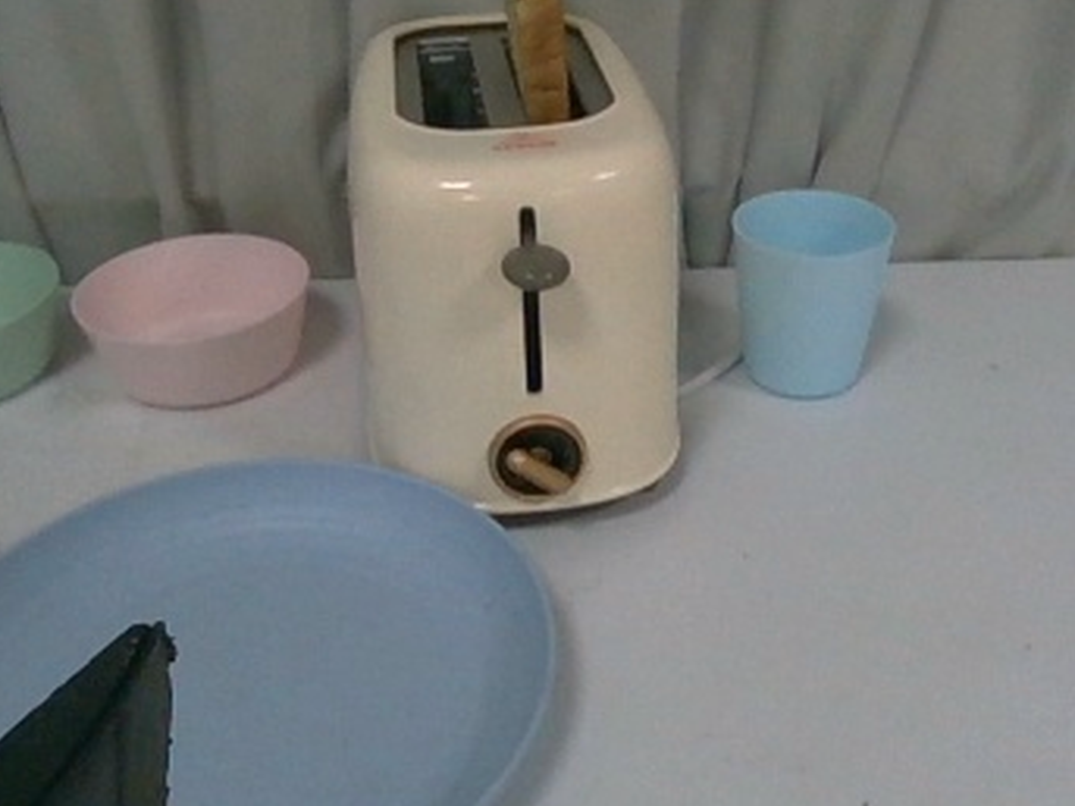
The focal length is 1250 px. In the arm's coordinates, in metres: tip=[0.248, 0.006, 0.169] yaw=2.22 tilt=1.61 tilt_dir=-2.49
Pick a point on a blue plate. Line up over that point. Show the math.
Blue plate: pixel (220, 682)
Where the gripper would land: below the image
Gap right in the image ≈ -0.129 m
Gap up in the image ≈ 0.268 m
Image right, in the arm's axes = (cos(yaw), sin(yaw)) = (cos(2.22), sin(2.22)) = (-0.605, 0.797)
Image up, in the arm's axes = (-sin(yaw), cos(yaw)) = (-0.797, -0.605)
Move = gap right * image right + gap up * image up = -0.129 * (-0.605, 0.797) + 0.268 * (-0.797, -0.605) = (-0.136, -0.265) m
New position = tip + move = (0.248, 0.006) + (-0.136, -0.265) = (0.112, -0.259) m
Length of the move = sqrt((-0.136)^2 + (-0.265)^2) = 0.298 m
Lined up before moving (within 0.02 m)? 0.298 >= 0.02, so no
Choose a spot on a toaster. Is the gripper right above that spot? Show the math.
Toaster: pixel (515, 290)
Where the gripper would land: below the image
Gap right in the image ≈ -0.019 m
Gap up in the image ≈ 0.346 m
Image right, in the arm's axes = (cos(yaw), sin(yaw)) = (cos(2.22), sin(2.22)) = (-0.605, 0.797)
Image up, in the arm's axes = (-sin(yaw), cos(yaw)) = (-0.797, -0.605)
Move = gap right * image right + gap up * image up = -0.019 * (-0.605, 0.797) + 0.346 * (-0.797, -0.605) = (-0.264, -0.224) m
New position = tip + move = (0.248, 0.006) + (-0.264, -0.224) = (-0.016, -0.218) m
Length of the move = sqrt((-0.264)^2 + (-0.224)^2) = 0.346 m
Lined up (within 0.02 m)? 0.346 >= 0.02, so no
